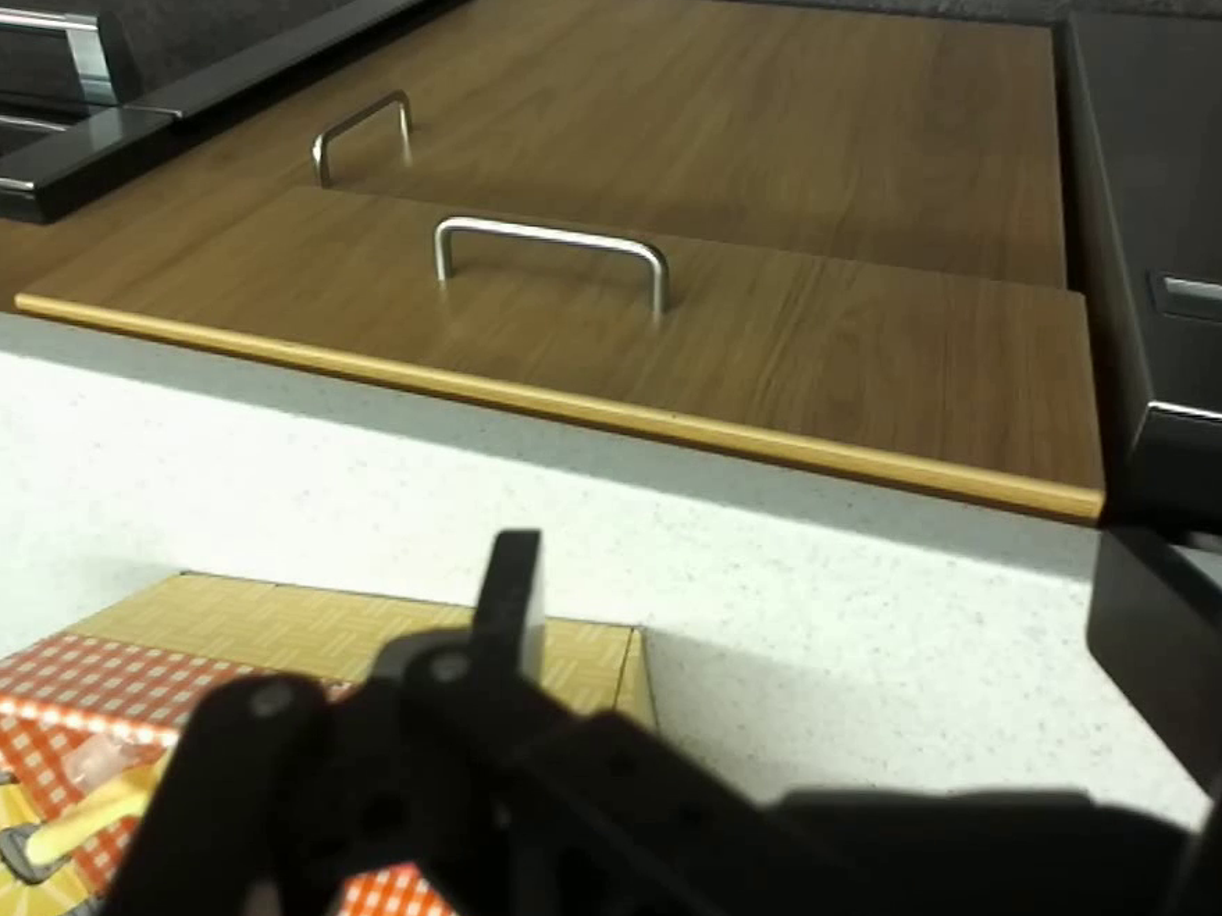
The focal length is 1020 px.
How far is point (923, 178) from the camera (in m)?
0.634
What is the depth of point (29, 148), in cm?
59.8
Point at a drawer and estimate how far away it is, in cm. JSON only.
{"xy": [834, 364], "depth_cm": 41.1}
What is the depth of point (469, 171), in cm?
64.8
